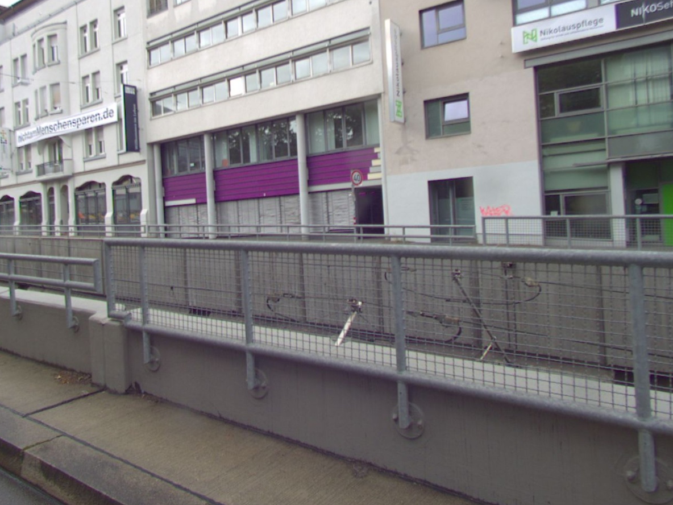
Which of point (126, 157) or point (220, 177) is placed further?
point (126, 157)

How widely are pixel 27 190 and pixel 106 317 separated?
29651mm

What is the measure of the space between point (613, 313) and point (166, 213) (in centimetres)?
2828

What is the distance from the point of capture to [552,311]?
10.3 metres

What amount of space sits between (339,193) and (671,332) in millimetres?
18595

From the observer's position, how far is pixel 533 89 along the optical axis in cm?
2168

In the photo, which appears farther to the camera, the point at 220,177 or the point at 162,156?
the point at 162,156

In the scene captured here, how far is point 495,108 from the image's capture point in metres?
22.3

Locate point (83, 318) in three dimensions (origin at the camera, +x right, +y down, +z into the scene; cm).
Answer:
(-849, 217, 1819)

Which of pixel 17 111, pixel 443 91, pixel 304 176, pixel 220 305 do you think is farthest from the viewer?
pixel 17 111

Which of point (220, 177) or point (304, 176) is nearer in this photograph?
point (304, 176)

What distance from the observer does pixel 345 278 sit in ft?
41.1

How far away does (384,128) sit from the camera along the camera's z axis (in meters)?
24.6

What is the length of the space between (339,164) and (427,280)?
52.6 feet

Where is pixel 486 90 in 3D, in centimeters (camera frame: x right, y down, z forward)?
(564, -604, 2245)

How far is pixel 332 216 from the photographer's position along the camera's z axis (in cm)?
2728

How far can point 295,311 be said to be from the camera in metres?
13.3

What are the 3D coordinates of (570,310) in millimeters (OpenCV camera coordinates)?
(3829, 914, 10237)

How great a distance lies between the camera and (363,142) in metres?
26.3

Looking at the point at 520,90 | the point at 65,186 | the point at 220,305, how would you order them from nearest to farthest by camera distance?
1. the point at 220,305
2. the point at 520,90
3. the point at 65,186

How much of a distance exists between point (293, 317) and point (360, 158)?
46.4ft

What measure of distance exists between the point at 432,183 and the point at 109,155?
21.7 metres

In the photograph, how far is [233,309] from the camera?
1433 centimetres
